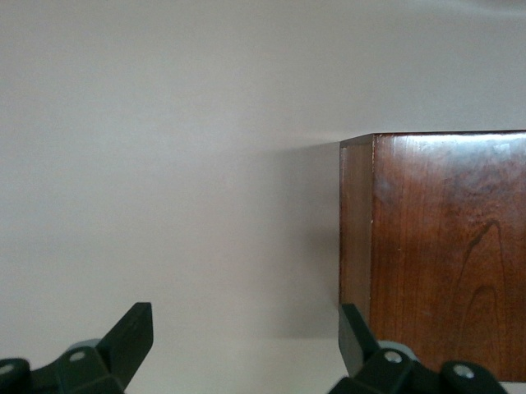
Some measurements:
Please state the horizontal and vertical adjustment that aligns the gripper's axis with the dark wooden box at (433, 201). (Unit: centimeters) Move 22.6cm right and 3.9cm up.
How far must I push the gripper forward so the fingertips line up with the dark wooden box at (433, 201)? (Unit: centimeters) Something like 24.9cm.
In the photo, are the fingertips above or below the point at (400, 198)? The fingertips appear below the point at (400, 198) in the photo.
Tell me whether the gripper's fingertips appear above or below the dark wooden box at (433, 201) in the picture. In the picture, the gripper's fingertips are below the dark wooden box at (433, 201).
